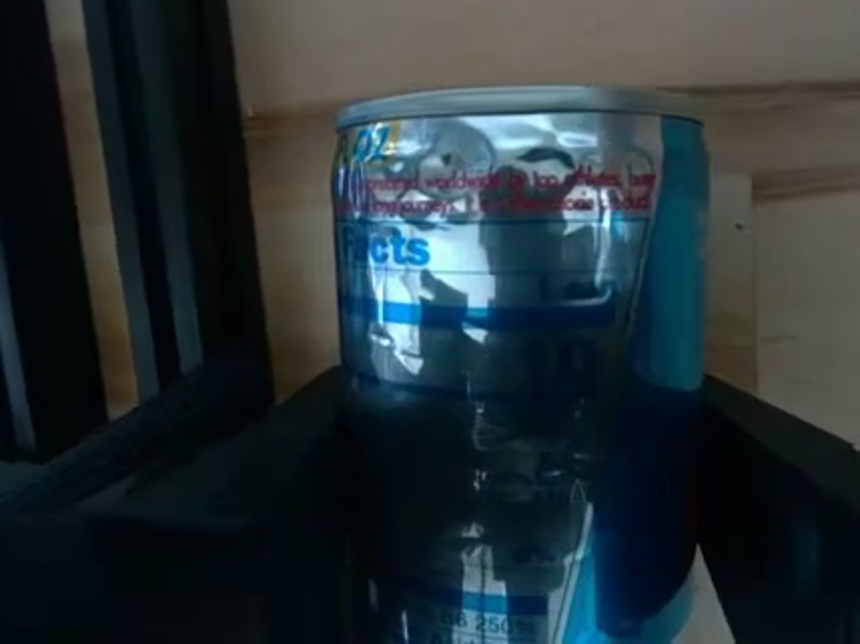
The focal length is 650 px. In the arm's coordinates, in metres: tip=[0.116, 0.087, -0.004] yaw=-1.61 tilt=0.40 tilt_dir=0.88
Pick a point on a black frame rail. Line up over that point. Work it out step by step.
Black frame rail: pixel (143, 183)
Going straight down, the gripper lands at: (527, 402)
Error right in the image ≈ -0.078 m
Error up in the image ≈ 0.038 m
Image right, in the arm's axes = (cos(yaw), sin(yaw)) = (cos(-1.61), sin(-1.61)) = (-0.039, -0.999)
Image up, in the arm's axes = (-sin(yaw), cos(yaw)) = (0.999, -0.039)
Move = error right * image right + error up * image up = -0.078 * (-0.039, -0.999) + 0.038 * (0.999, -0.039) = (0.041, 0.076) m
Target = tip + move = (0.116, 0.087) + (0.041, 0.076) = (0.157, 0.163) m
Length of the move = sqrt(0.041^2 + 0.076^2) = 0.086 m
Already lined up (within 0.02 m)? 0.086 >= 0.02, so no
